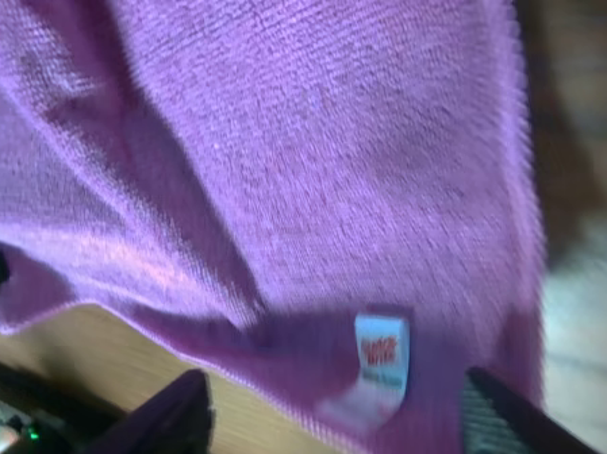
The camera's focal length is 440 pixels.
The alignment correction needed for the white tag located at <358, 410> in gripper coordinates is 0.01 meters to the right and 0.03 meters down.
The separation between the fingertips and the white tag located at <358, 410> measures 0.05 meters.
